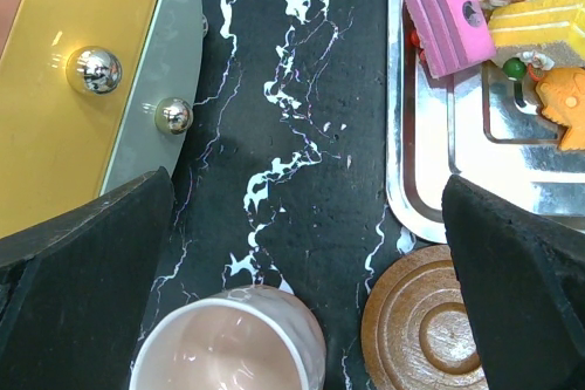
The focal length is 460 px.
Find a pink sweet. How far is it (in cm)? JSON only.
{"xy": [441, 1], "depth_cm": 27.8}
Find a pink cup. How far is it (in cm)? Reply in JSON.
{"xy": [246, 346], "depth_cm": 29.1}
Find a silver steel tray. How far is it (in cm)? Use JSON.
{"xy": [467, 124], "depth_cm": 30.4}
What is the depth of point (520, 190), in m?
0.29
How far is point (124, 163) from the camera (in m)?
0.25
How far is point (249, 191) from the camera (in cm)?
32.1
